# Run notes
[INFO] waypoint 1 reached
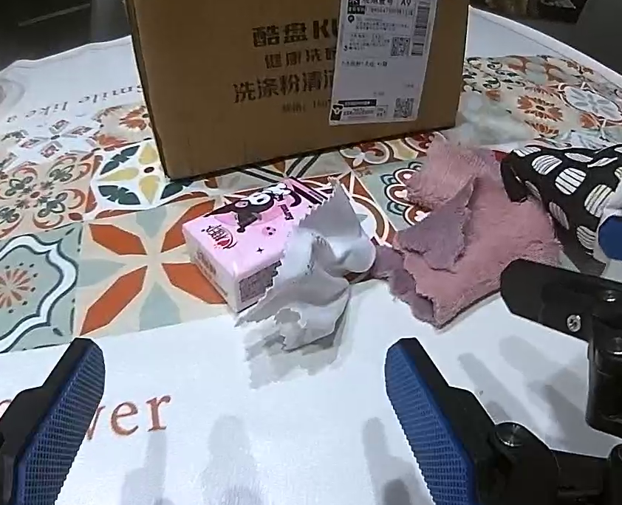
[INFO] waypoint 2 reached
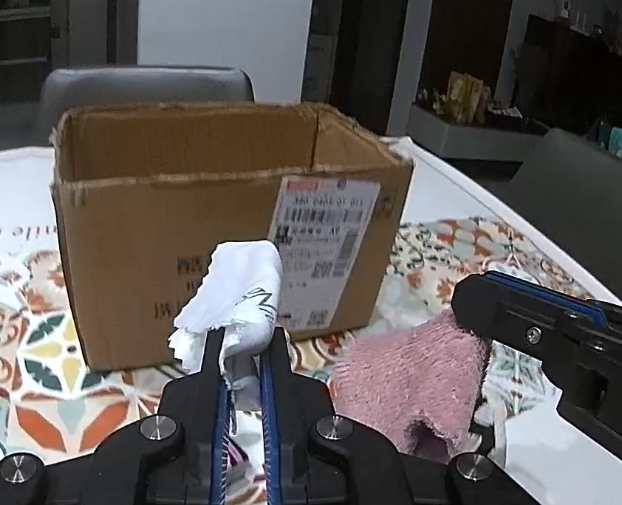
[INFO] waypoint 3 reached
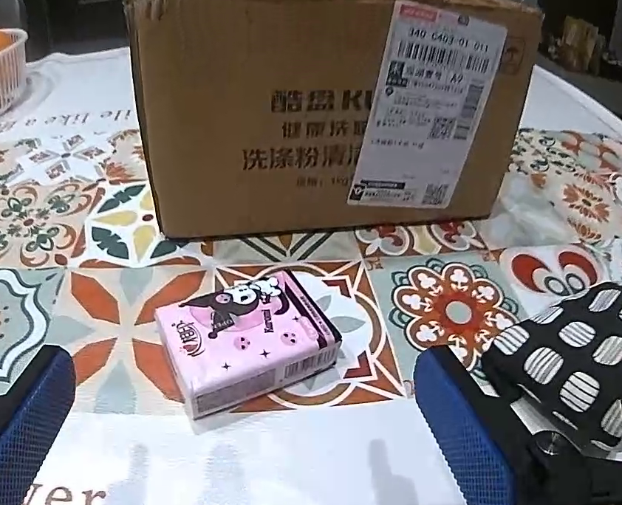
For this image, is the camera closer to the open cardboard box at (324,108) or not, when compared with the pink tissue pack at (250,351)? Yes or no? No.
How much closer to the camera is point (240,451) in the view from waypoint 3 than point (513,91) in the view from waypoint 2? 2463 mm.
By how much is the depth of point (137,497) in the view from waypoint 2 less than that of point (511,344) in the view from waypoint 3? 142 mm.
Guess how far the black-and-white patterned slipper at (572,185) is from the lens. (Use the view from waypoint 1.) Approx. 205 mm.
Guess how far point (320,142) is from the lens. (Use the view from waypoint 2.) Approx. 413 mm.
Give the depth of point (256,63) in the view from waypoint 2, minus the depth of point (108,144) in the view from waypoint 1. 1098 mm.
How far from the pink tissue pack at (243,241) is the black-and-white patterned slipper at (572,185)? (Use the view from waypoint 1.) Approx. 169 mm.
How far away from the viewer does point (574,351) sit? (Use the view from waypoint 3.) Approx. 180 mm.
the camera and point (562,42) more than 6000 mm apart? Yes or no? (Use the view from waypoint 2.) No.
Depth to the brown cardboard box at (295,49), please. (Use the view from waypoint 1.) Approx. 255 mm.
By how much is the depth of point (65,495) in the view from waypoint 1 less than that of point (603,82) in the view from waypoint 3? 1841 mm.
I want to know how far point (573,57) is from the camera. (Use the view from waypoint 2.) Approx. 2602 mm.
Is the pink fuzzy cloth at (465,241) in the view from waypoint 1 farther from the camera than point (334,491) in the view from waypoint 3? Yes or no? Yes.
